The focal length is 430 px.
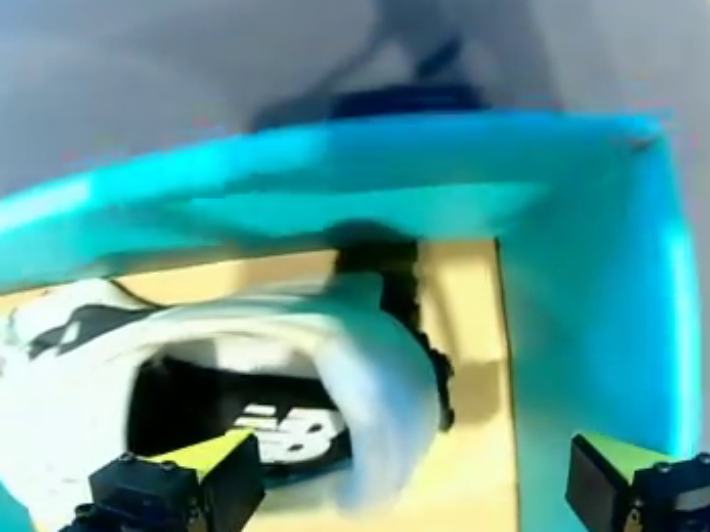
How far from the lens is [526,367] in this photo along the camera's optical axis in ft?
0.603

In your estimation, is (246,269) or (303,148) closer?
(303,148)

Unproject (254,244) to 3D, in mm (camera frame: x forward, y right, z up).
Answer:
(176, -42, 9)

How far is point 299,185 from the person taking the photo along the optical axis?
0.315 ft

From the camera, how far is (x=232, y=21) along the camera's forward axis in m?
0.230

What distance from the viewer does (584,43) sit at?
220 millimetres

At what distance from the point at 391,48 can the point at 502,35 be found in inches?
2.66

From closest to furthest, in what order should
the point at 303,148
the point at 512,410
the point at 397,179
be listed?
the point at 303,148
the point at 397,179
the point at 512,410

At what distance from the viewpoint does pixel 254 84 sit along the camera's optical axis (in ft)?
0.746

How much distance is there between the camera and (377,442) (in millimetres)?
109

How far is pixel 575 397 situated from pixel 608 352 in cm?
3.3

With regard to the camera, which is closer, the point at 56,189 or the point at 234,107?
the point at 56,189

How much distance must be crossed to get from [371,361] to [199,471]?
2.22 inches

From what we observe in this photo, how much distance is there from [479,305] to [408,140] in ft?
0.491

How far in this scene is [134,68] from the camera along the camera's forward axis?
23.2cm

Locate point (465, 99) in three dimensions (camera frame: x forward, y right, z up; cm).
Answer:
(22.1, 5.9, 9.3)

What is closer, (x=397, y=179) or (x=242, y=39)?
(x=397, y=179)

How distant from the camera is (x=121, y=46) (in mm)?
234

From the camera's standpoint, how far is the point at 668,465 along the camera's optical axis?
66 mm

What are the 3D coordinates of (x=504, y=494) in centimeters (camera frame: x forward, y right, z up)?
(21.0, 8.1, -13.0)

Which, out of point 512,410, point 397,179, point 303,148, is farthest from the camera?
point 512,410

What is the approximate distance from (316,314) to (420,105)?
5.69 inches
